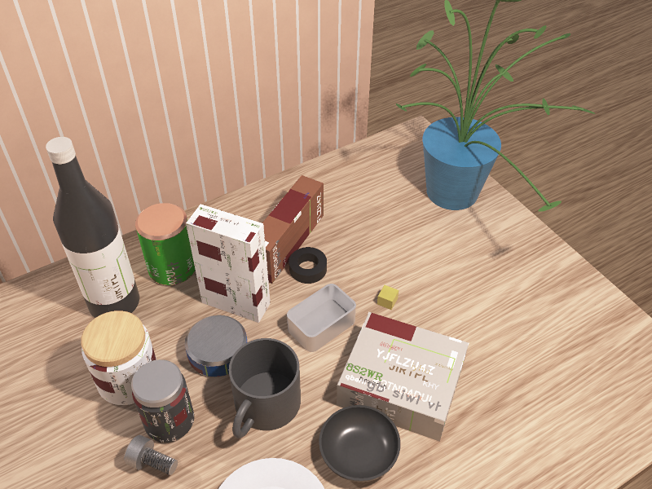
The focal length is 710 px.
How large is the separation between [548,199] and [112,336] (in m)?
1.98

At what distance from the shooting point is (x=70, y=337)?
3.361 feet

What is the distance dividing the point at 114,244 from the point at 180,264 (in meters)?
0.13

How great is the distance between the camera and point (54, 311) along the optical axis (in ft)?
3.46

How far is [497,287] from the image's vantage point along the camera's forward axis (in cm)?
108.9

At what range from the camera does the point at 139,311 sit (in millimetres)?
1055

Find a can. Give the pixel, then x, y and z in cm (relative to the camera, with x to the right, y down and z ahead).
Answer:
(165, 244), at (-22.8, -0.1, 101.7)

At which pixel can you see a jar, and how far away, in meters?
(116, 354), 0.879 meters

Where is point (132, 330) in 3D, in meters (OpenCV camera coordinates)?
(-0.244, 0.109, 0.902)

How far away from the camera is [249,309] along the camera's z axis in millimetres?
1025

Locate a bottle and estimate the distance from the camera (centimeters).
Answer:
(90, 236), 91.3 centimeters

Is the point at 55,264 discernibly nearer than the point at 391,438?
No

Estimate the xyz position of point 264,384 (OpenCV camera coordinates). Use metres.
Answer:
(-0.083, 0.189, 0.969)

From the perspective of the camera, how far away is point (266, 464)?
0.88 metres

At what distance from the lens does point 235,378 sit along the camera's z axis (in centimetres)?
93.4

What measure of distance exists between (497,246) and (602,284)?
6.60 inches

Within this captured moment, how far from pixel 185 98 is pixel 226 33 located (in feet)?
0.45

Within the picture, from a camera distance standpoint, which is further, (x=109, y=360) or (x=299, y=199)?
(x=299, y=199)

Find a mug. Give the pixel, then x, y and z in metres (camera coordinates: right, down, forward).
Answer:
[264,377], at (-0.084, 0.182, 0.976)

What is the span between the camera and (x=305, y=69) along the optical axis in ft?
4.59

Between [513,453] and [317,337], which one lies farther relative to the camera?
[317,337]
